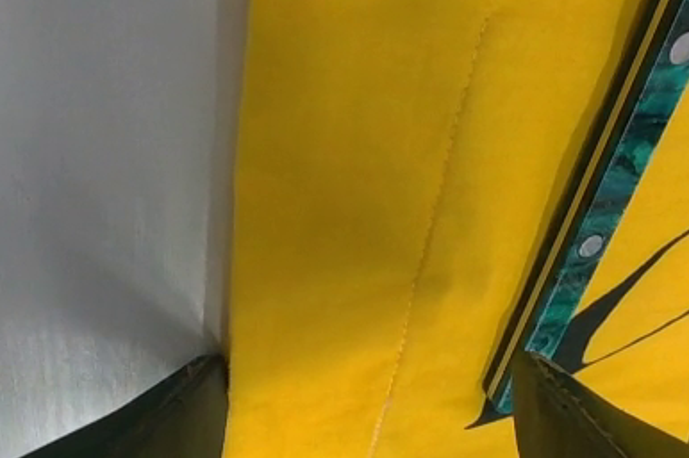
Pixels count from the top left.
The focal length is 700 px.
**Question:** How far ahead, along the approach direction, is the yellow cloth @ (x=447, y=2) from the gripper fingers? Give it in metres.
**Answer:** 0.027 m

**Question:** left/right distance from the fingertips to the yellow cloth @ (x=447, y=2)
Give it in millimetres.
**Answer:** right by 13 mm

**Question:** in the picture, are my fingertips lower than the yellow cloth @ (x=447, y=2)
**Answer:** yes

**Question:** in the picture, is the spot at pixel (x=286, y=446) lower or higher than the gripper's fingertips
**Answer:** lower

